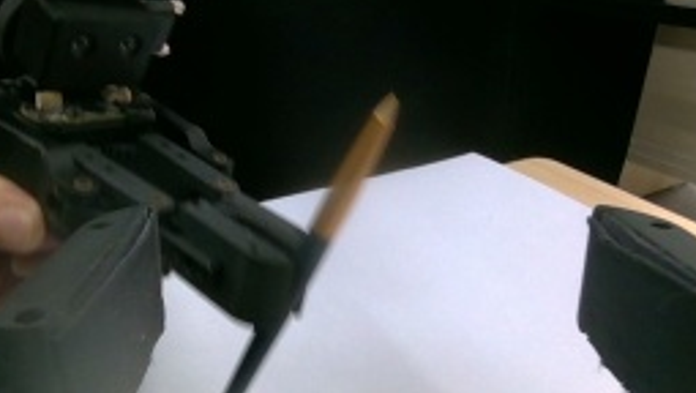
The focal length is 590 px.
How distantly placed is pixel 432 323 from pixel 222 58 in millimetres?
895

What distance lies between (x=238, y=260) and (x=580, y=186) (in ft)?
1.844

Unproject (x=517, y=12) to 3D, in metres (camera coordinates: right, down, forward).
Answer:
(0.411, -0.450, 1.466)

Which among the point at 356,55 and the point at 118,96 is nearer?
the point at 118,96

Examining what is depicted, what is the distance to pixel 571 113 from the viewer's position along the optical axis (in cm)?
143.5

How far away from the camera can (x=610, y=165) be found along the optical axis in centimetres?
139.7

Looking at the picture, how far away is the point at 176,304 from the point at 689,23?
44.28 inches

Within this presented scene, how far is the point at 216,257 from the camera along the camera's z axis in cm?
16.5

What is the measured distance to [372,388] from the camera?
35.1cm

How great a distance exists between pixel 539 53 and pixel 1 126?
1.447 meters

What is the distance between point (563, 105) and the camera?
57.04 inches

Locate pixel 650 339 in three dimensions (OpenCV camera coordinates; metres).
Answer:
(0.040, 0.019, 0.079)

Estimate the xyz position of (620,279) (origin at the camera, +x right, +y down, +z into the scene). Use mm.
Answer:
(39, 12, 85)

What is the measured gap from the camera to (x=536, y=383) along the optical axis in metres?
0.352

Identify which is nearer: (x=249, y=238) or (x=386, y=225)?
(x=249, y=238)

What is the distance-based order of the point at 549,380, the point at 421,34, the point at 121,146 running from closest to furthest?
the point at 121,146 < the point at 549,380 < the point at 421,34

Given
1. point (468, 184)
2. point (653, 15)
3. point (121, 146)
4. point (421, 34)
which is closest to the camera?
point (121, 146)

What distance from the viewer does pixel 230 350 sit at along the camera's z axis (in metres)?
0.383

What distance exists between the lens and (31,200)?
0.177 m

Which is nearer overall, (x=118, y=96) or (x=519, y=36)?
(x=118, y=96)

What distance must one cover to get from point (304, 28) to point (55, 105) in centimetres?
108.0

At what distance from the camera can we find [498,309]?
1.373ft

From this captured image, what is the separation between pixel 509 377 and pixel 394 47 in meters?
1.096
